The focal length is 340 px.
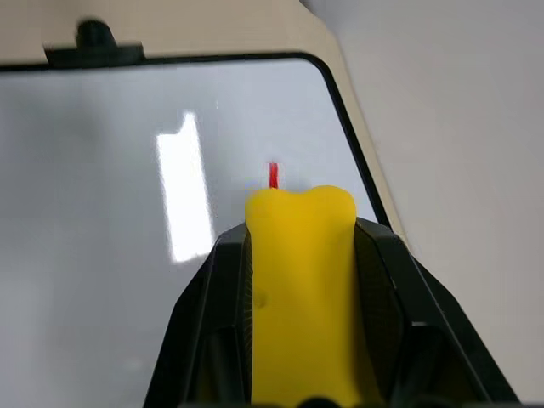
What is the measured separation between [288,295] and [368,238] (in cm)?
2.5

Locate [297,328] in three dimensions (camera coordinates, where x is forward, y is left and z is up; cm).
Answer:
(8.1, -0.7, -3.0)

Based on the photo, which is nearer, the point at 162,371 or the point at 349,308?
the point at 162,371

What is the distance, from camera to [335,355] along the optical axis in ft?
0.256

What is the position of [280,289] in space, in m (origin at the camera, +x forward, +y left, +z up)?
(0.086, -0.003, -0.022)

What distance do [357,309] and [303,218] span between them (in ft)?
0.090

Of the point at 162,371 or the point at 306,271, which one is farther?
the point at 306,271

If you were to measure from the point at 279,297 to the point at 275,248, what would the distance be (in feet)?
0.043

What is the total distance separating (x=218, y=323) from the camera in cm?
6.0

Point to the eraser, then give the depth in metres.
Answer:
(299, 280), 0.087 metres

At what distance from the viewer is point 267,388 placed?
76 mm

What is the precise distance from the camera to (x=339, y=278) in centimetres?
8.8

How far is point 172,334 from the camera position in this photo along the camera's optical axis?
61 mm

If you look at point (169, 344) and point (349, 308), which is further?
point (349, 308)

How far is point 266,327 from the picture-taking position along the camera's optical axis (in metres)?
0.081

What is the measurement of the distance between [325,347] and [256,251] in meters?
0.029

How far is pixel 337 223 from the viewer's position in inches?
3.68

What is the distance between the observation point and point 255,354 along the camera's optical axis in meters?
0.079
